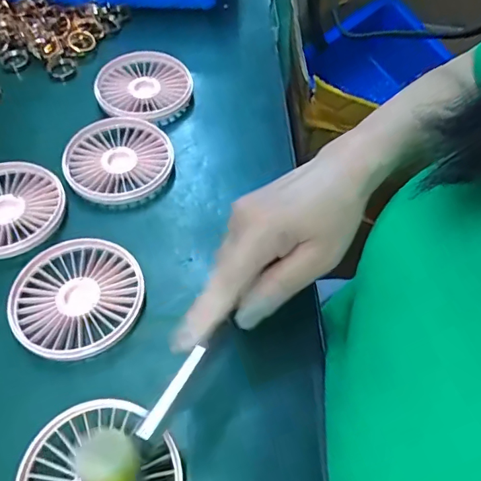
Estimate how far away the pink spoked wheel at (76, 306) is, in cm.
32.6
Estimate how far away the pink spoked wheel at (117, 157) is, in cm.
39.8
